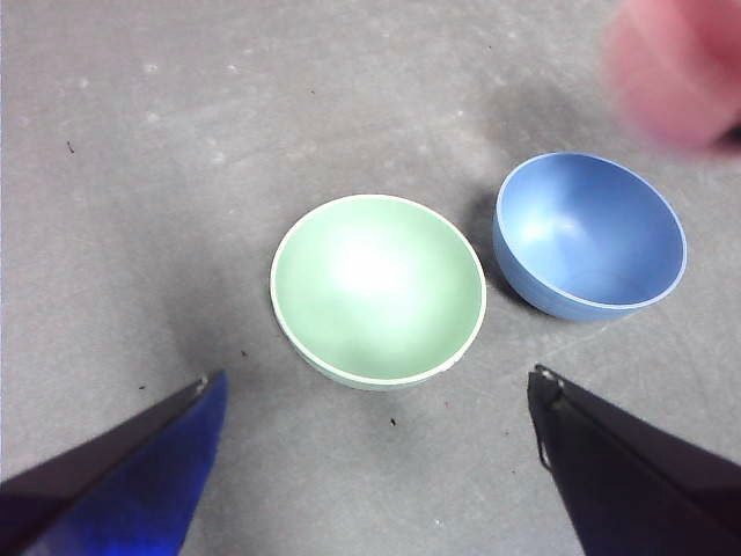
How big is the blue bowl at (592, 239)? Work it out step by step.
True size ≈ 14.5 cm
Edge pixels: (492, 236), (684, 236)
Apparent size = 684 − 492 = 192 px
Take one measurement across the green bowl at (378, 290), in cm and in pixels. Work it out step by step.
True size ≈ 14.8 cm
Edge pixels: (270, 292), (485, 292)
Apparent size = 485 − 270 = 215 px
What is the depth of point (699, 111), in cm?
29.6
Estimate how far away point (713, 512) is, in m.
0.07
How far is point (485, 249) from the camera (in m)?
0.48
